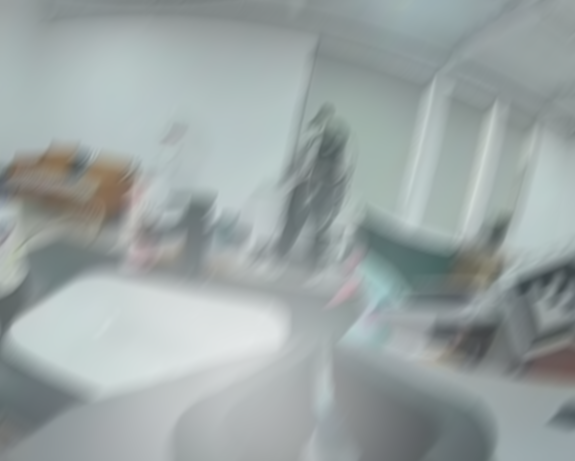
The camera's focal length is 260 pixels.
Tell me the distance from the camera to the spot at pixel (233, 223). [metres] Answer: 2.77 meters
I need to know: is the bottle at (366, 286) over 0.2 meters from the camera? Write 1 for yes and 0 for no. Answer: 1
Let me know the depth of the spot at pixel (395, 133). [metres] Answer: 2.78 meters
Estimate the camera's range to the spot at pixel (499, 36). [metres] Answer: 1.48 meters
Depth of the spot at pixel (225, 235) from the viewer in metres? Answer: 2.75 meters
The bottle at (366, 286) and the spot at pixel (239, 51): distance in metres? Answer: 3.10 meters
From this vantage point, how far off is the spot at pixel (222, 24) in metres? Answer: 2.39 meters
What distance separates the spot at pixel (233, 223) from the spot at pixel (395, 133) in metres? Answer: 2.17 meters
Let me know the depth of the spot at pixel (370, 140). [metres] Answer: 2.82 meters
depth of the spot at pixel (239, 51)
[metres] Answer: 2.49 meters
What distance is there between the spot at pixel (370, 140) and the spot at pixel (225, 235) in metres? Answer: 1.99 meters
